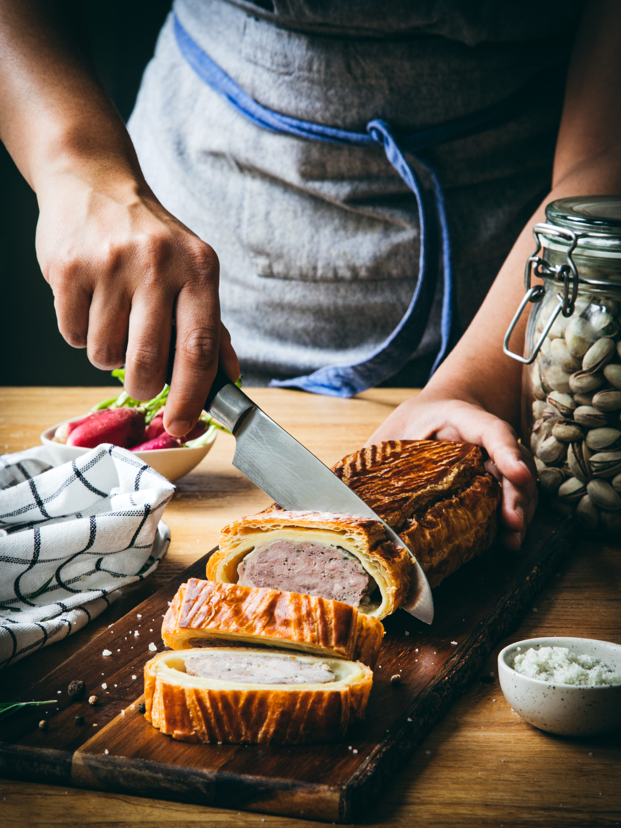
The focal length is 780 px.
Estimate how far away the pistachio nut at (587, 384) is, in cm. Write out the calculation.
Endpoints: (568, 383), (604, 381)
Real size ≈ 9.4 cm
Size in the image = √((604 - 568)² + (383 - 381)²) = 36 px
Distance = focal length · real size / size in the image = 780 · 9.4 / 36 = 203.7 cm
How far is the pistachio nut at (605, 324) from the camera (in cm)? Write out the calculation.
Endpoints: (590, 322), (616, 322)
Real size ≈ 7.0 cm
Size in the image = 616 - 590 = 26 px
Distance = focal length · real size / size in the image = 780 · 7.0 / 26 = 210.0 cm
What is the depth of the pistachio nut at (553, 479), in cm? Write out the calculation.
Endpoints: (551, 467), (551, 495)
Real size ≈ 8.3 cm
Size in the image = 495 - 467 = 28 px
Distance = focal length · real size / size in the image = 780 · 8.3 / 28 = 231.2 cm
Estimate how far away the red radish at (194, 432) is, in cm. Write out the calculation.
Endpoints: (182, 443), (205, 421)
Real size ≈ 11.0 cm
Size in the image = √((205 - 182)² + (443 - 421)²) = 32 px
Distance = focal length · real size / size in the image = 780 · 11.0 / 32 = 268.1 cm
